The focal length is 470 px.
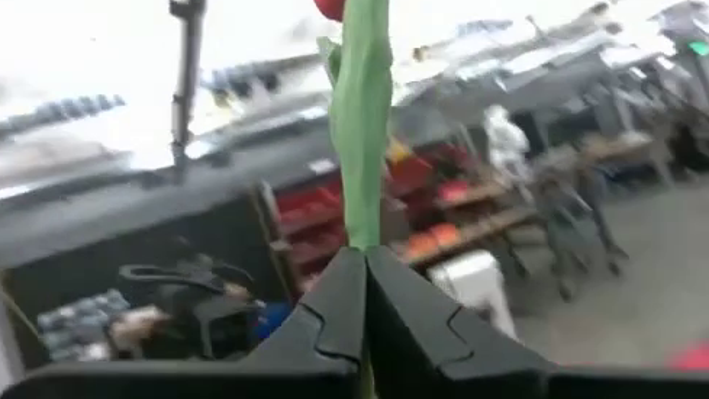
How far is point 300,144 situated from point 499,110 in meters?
1.981

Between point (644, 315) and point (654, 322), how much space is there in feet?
0.474

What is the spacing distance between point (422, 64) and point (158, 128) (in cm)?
276.4

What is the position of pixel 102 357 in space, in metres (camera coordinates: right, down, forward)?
(-1.314, 0.823, 2.356)

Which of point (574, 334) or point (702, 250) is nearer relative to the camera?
point (574, 334)

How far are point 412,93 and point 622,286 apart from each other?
261.3 centimetres

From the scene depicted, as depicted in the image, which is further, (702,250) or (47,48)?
(702,250)

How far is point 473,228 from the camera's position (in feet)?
12.227

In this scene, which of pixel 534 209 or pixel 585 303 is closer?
pixel 585 303

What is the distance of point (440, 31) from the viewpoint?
16.367 ft

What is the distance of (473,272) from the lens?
9.836 ft

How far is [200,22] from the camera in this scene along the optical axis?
2.157 m

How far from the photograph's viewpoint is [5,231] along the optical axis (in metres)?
4.215

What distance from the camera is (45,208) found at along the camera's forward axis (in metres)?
4.299

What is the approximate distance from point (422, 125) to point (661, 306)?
2696mm

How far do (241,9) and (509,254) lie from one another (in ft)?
10.362

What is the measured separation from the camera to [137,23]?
3.306m

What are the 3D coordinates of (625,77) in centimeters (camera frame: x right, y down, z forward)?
(286.9, -130.0, 513.5)

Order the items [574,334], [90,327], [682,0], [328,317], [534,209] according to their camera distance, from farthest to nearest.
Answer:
[682,0] > [534,209] > [574,334] > [90,327] > [328,317]

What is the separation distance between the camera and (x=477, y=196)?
4279 millimetres

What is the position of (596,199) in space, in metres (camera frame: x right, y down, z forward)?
(1.994, -0.004, 4.025)

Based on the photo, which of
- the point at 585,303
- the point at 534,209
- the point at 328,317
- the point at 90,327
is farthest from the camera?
the point at 534,209

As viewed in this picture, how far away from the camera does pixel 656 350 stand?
2.527 m
